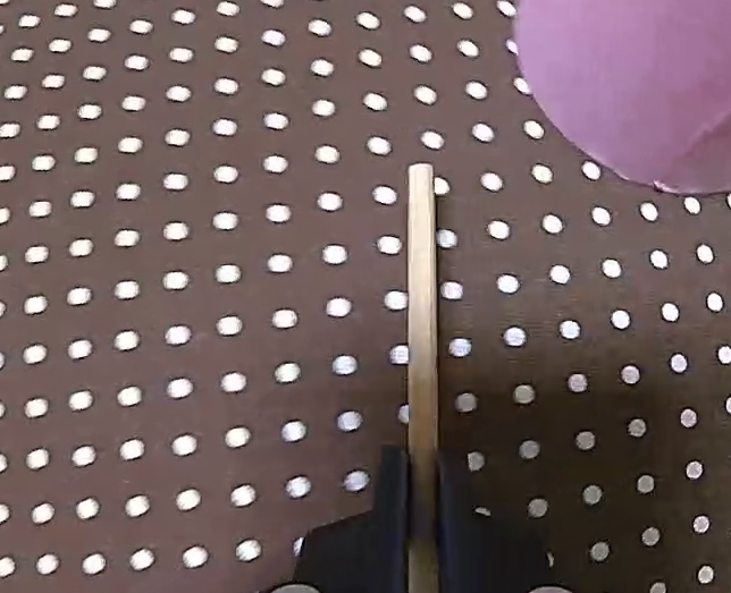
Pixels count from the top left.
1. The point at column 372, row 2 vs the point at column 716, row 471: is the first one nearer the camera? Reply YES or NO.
NO
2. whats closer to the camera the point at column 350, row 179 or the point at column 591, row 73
Closer: the point at column 591, row 73
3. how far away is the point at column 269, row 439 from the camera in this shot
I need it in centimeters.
Roughly 14 cm from the viewpoint.
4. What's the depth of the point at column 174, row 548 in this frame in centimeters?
It's about 13 cm away.
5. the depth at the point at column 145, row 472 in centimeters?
Depth: 13 cm.
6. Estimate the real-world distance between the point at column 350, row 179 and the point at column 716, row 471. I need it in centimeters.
My estimate is 10 cm.
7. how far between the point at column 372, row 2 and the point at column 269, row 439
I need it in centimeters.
It comes to 10 cm.
